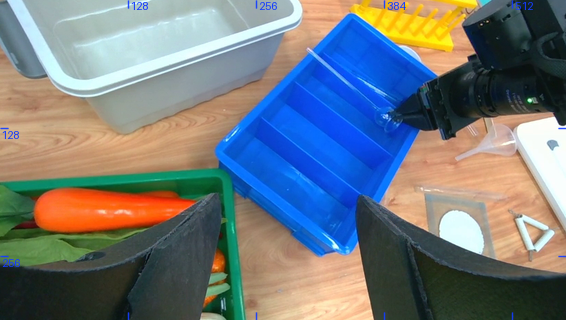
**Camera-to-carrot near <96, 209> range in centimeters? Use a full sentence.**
The depth of the carrot near <96, 209> is 29.9cm.

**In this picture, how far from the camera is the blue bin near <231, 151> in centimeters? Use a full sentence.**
The blue bin near <231, 151> lies at roughly 38.1cm from the camera.

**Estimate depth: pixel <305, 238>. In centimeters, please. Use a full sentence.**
Looking through the camera, pixel <305, 238> is about 39.1cm away.

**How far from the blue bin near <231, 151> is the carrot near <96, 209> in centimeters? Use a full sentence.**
The segment joining the carrot near <96, 209> and the blue bin near <231, 151> has a length of 15.7cm.

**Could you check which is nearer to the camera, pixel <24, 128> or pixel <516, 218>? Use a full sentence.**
Between pixel <24, 128> and pixel <516, 218>, the one that comes first in depth is pixel <24, 128>.

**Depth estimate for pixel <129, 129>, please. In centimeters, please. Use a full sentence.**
The camera sees pixel <129, 129> at a depth of 40.3cm.

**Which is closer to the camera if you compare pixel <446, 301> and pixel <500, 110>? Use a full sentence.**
Pixel <446, 301> and pixel <500, 110> differ in depth, and the closer of them is pixel <446, 301>.

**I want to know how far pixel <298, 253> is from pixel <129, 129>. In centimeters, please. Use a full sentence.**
The 3D distance between pixel <298, 253> and pixel <129, 129> comes to 28.3cm.

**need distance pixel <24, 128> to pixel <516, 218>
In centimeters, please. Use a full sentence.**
As the crow flies, pixel <24, 128> to pixel <516, 218> is 77.2cm.

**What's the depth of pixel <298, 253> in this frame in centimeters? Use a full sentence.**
Measured from the camera, pixel <298, 253> is 40.7cm away.

